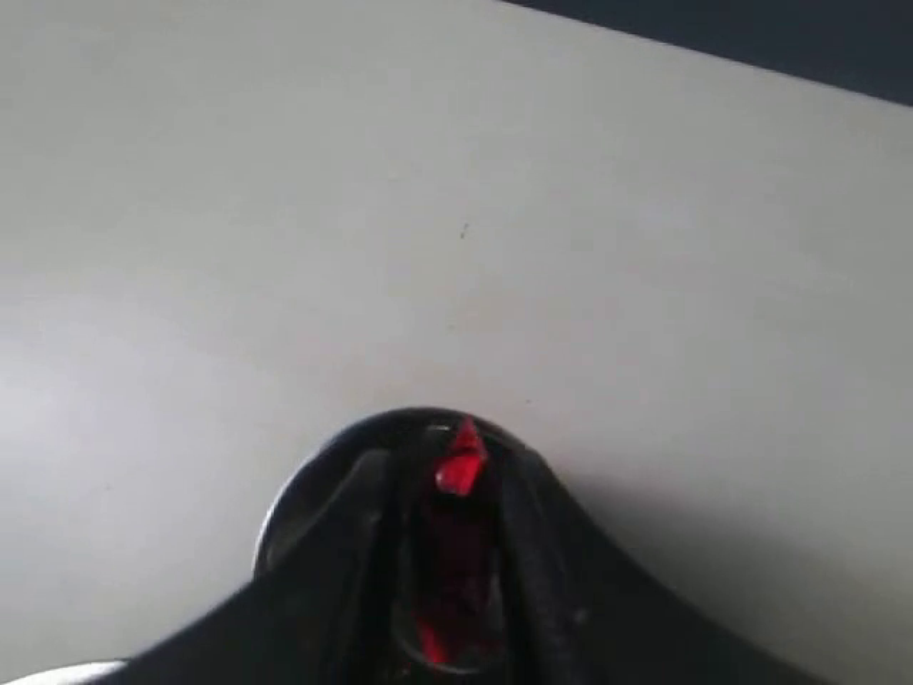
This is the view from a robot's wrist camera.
Query: aim check on the cup at pixel x=303, y=491, tolerance 0.57 inches
Result: Nope
Query: How far off is the cup at pixel x=303, y=491 from whoever took this picture?
Result: The camera sees the cup at pixel x=303, y=491 at a depth of 5.6 inches.
